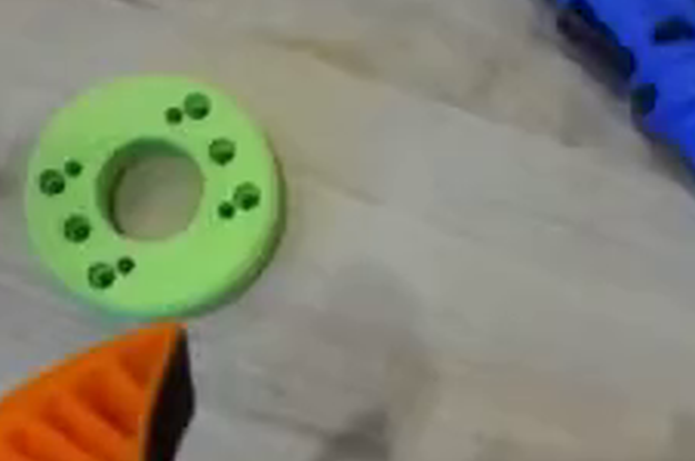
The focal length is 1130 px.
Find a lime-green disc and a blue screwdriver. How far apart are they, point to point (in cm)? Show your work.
Lime-green disc: at (149, 281), depth ≈ 40.2 cm
Blue screwdriver: at (668, 44), depth ≈ 39.9 cm
Gap across the image ≈ 20.3 cm
Depth gap = 40.2 − 39.9 = 0.3 cm
Total distance = √(gap across the image² + depth gap²) = √(20.3² + 0.3²) = 20.3 cm
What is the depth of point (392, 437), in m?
0.420
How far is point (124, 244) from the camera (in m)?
0.402
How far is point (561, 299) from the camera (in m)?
0.430
